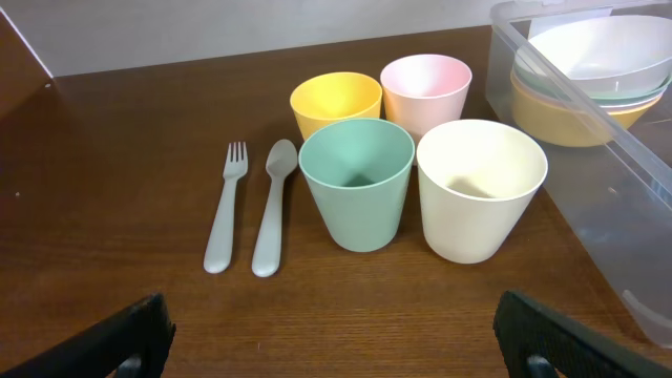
(1) If I draw an arrow from the pink cup seen at column 425, row 80 to the gripper, does it point right or left? Answer in JSON.
Solution: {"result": "left"}
(2) Suppose the arm on whichever side of the frame is closer handles the container seen at column 607, row 185. Is that the right-side arm? Answer in JSON.
Solution: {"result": "yes"}
(3) Splitting the image down the middle, would the left piece hold less or more of the white bowl seen at column 610, row 51 than the right piece? Answer in JSON.
Solution: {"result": "less"}
